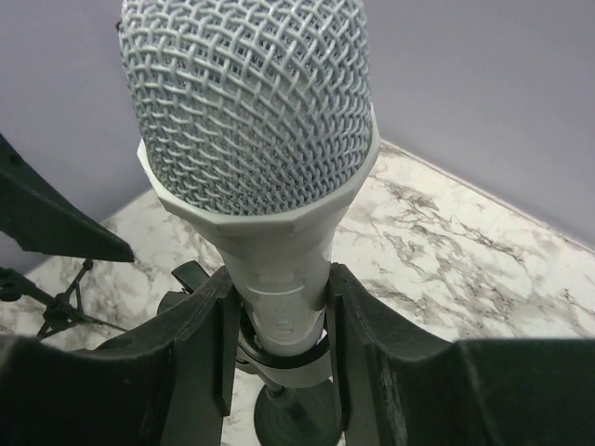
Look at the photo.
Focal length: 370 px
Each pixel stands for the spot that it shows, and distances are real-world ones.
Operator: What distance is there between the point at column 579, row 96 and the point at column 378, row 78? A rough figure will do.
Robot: about 302 millimeters
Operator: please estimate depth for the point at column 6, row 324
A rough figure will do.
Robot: about 572 millimeters
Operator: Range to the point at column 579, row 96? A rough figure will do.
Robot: about 420 millimeters
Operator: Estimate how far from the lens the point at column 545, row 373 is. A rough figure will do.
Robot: about 31 millimeters
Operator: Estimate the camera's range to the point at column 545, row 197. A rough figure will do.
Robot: about 538 millimeters
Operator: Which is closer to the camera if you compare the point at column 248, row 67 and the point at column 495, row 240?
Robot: the point at column 248, row 67
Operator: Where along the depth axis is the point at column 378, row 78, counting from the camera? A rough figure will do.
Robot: about 631 millimeters
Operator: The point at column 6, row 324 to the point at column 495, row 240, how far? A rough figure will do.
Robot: about 773 millimeters
